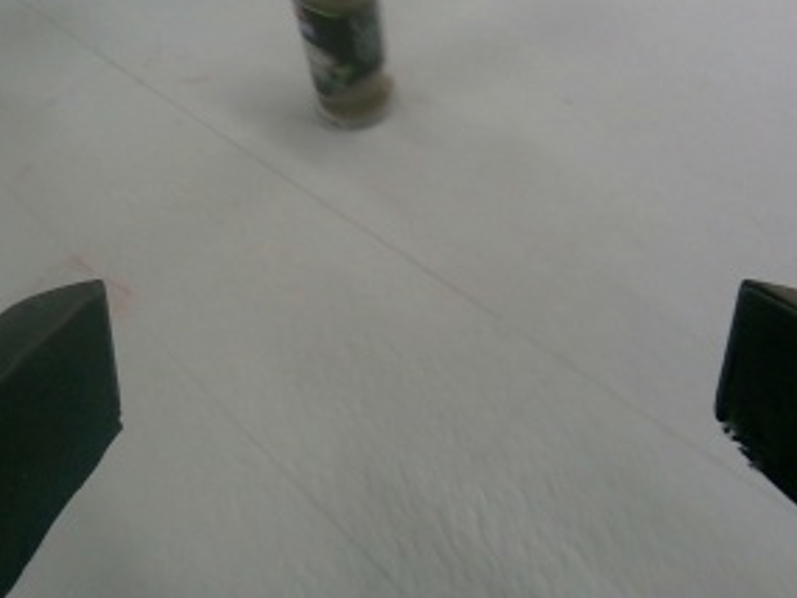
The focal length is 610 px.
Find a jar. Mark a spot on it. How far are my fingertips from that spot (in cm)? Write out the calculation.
Where the fingertips would meet: pixel (407, 300), depth ≈ 11.2 cm
Jar: pixel (342, 48), depth ≈ 26.0 cm
Ahead = object depth - fingertip depth = 26.0 - 11.2 = 14.8 cm
Right of the fingertips ≈ -1.6 cm
Down from the fingertips ≈ -9.9 cm
Distance = √(ahead² + right² + down²) = √(14.8² + (-1.6)² + (-9.9)²) = 17.9 cm
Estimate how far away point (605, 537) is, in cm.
18.0
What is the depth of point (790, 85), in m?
0.274
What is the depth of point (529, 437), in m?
0.200
